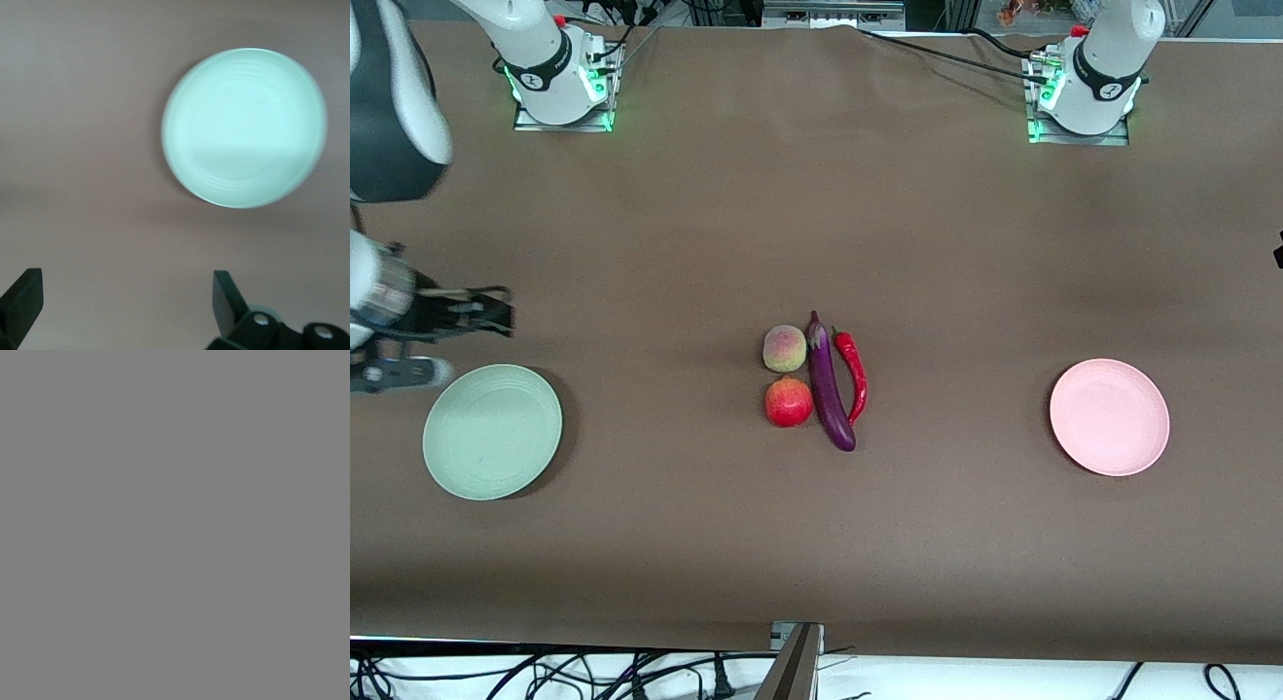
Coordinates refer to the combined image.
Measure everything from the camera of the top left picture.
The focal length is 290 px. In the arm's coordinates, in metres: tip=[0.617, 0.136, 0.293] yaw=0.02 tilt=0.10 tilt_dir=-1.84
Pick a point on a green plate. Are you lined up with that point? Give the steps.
Green plate: at (245, 127)
Where the gripper would land: (145, 170)
Offset right in the image ≈ 0.148 m
Offset up in the image ≈ 0.064 m
Image right, in the arm's axes = (cos(yaw), sin(yaw)) = (cos(0.02), sin(0.02)) = (1.000, 0.020)
Image up, in the arm's axes = (-sin(yaw), cos(yaw)) = (-0.020, 1.000)
Move = offset right * image right + offset up * image up = 0.148 * (1.000, 0.020) + 0.064 * (-0.020, 1.000) = (0.147, 0.067) m
Goal = tip + move = (0.617, 0.136) + (0.147, 0.067) = (0.764, 0.203) m
Distance to move = sqrt(0.147^2 + 0.067^2) = 0.162 m
Lined up (within 0.02 m)? 0.162 >= 0.02, so no
